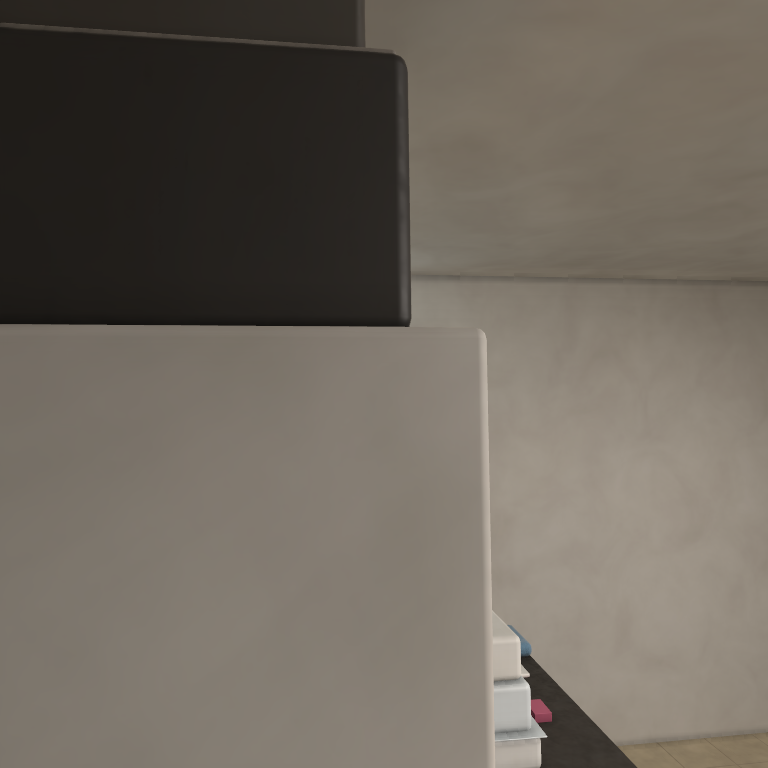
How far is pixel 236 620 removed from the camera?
446mm

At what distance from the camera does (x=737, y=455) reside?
3.75m

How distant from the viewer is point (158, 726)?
43.6cm

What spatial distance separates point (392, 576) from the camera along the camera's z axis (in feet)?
1.52

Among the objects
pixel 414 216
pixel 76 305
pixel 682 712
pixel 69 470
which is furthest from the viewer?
pixel 682 712

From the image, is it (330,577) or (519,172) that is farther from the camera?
(519,172)

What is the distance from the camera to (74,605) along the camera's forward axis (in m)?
0.43

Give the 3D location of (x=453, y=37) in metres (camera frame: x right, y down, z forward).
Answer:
(0.146, -0.729, 1.301)

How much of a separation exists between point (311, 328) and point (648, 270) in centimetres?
346.2

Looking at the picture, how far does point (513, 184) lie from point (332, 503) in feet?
6.31

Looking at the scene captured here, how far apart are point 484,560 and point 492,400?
10.290ft

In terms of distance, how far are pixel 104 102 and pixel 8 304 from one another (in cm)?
17.9

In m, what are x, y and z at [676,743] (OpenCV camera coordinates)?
(1.694, 2.082, 3.583)

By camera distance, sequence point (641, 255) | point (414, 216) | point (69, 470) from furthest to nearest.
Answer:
1. point (641, 255)
2. point (414, 216)
3. point (69, 470)

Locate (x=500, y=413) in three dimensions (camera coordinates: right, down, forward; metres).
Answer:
(0.671, 0.170, 3.565)

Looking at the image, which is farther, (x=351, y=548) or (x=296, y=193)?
(x=296, y=193)

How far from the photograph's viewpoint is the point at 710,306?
3.78 meters

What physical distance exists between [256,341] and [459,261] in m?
2.89

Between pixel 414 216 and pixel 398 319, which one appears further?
pixel 414 216

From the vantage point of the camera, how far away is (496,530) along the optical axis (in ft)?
11.57

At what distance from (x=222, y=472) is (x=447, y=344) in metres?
0.19

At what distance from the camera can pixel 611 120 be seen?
168.3cm

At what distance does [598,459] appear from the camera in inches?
142.99
